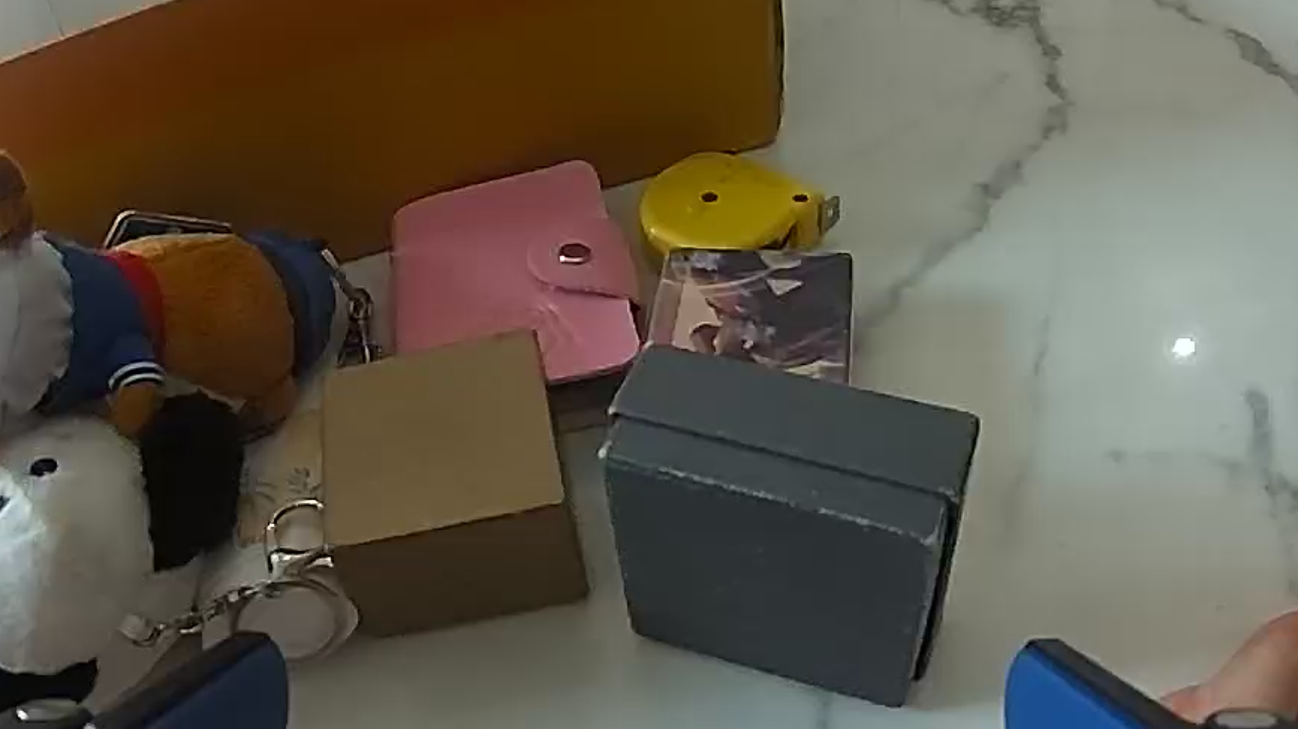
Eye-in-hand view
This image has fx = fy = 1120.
> Suppose the orange-rimmed box at (315,8) exactly fills one box and the dark grey box at (782,515) exactly fills another. Which box holds the orange-rimmed box at (315,8), the bigger box or the smaller box? Answer in JSON.
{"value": "the bigger box"}
> After spinning the image a full circle, would the orange-rimmed box at (315,8) lie right or left of centre? Answer in JSON.
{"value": "left"}
